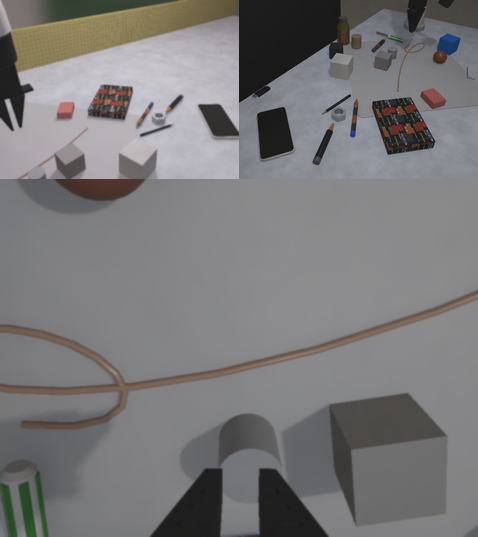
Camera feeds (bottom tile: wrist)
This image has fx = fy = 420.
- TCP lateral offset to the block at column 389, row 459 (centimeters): right 6
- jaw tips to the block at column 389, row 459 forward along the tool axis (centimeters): 7
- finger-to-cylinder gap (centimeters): 8
